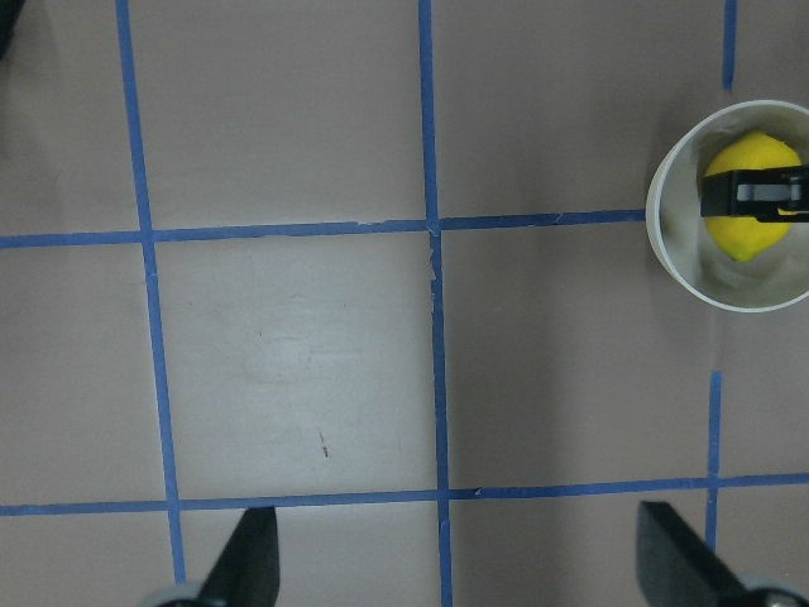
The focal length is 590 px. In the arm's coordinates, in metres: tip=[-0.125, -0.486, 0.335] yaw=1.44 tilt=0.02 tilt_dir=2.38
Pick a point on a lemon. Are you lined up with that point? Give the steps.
Lemon: at (742, 237)
Where the gripper would land: (421, 333)
Error right in the picture ≈ 0.239 m
Error up in the picture ≈ 0.076 m
Picture right, in the arm's axes = (cos(yaw), sin(yaw)) = (cos(1.44), sin(1.44)) = (0.130, 0.991)
Picture up, in the arm's axes = (-sin(yaw), cos(yaw)) = (-0.991, 0.130)
Move = error right × picture right + error up × picture up = 0.239 × (0.130, 0.991) + 0.076 × (-0.991, 0.130) = (-0.044, 0.247) m
New position = tip + move = (-0.125, -0.486) + (-0.044, 0.247) = (-0.169, -0.239) m
Length of the move = √((-0.044)² + 0.247²) = 0.251 m
Lined up (within 0.02 m)? 0.251 ≥ 0.02, so no
